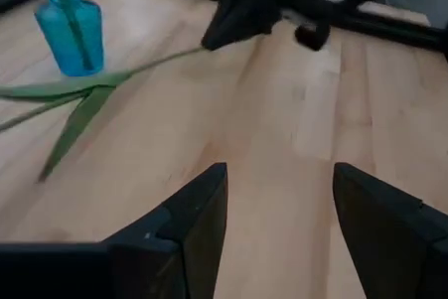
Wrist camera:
Which image direction, left or right, takes a centred tool away from the green leaf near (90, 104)?
right
Seen through the front of a slide of this image, which side holds the green leaf, right or left?
left
Is a right pan the correct fix for the blue vase being off-centre?
no
